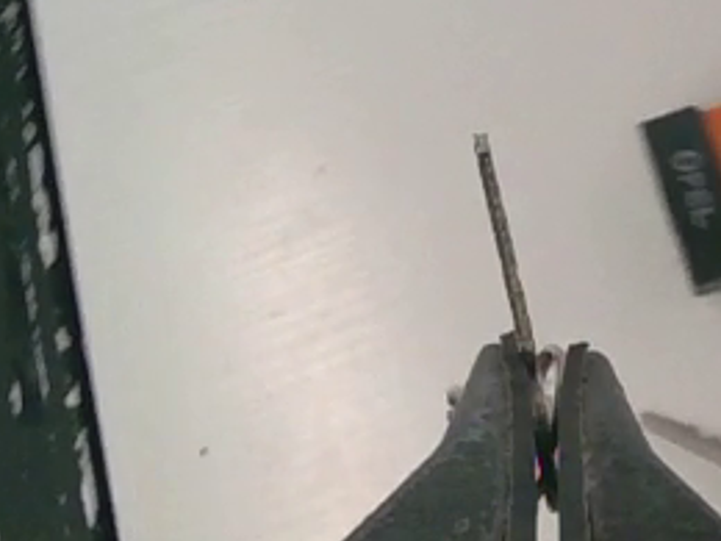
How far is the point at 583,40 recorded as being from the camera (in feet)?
1.086

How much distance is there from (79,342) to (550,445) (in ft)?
0.923

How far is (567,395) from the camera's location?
12.1cm

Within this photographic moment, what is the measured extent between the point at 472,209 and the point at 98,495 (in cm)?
13.4

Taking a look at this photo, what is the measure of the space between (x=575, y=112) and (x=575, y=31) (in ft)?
0.080

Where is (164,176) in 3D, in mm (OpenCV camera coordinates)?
(-57, -29, 374)

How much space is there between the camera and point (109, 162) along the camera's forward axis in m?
0.382

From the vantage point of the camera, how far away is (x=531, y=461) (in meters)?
0.104

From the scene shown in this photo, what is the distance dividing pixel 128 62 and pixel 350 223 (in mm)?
95

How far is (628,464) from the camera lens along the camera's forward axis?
0.100 meters

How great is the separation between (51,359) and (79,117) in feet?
0.249

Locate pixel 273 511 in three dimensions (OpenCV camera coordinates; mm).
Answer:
(-22, 65, 336)

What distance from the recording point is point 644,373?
0.999ft

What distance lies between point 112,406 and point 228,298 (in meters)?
0.046

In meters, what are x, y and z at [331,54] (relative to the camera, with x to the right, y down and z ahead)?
(-0.007, -0.064, 0.361)

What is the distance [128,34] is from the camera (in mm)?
391

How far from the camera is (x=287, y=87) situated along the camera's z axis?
36.4cm

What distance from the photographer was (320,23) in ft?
1.198
